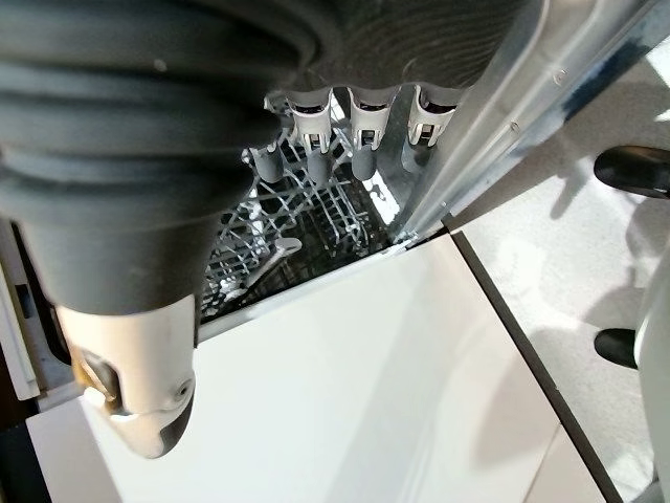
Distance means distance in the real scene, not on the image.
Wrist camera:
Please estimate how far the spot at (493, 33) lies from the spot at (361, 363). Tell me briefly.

roughly 47.9 cm

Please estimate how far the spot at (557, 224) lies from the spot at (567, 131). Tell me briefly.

roughly 17.1 cm

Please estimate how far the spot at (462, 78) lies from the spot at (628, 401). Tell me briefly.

roughly 84.1 cm

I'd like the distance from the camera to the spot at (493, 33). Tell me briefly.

Somewhere near 7.7 cm.

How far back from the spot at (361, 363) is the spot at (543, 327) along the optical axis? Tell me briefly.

Estimated 21.6 cm.

